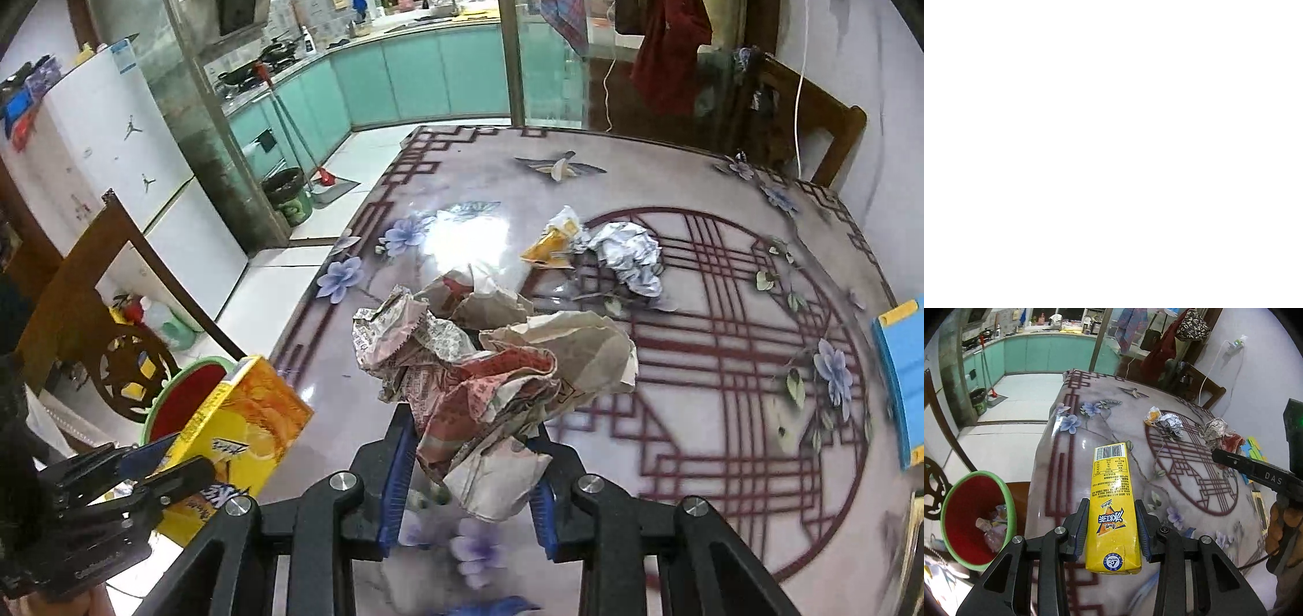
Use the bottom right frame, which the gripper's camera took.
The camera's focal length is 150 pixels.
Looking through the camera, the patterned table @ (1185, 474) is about 13 inches away.
